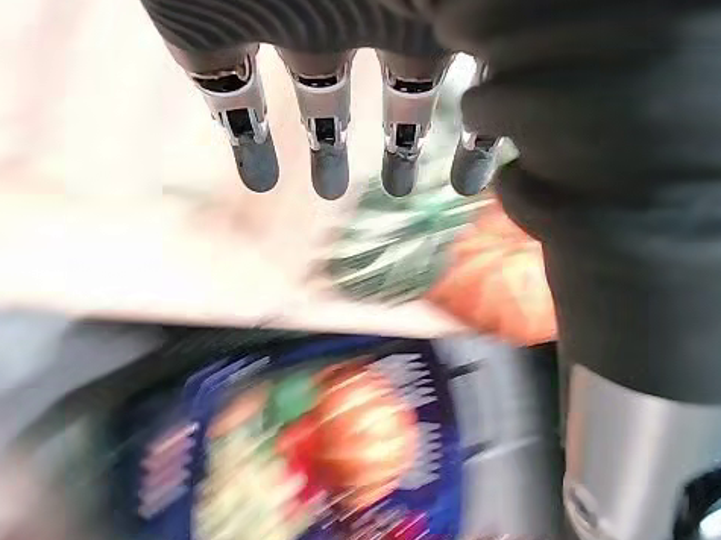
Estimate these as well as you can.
Find the real distance, not the image one, between the spot at pixel <589, 185> and the spot at pixel <645, 537>.
Approx. 59 mm.

How much distance separates the camera from the spot at pixel <377, 288>?
Approx. 447 mm.

Give me the range from the camera to the spot at pixel <319, 252>.
Approx. 375 mm.

which is deeper the spot at pixel <645, 537> or the spot at pixel <185, 53>
The spot at pixel <185, 53>.

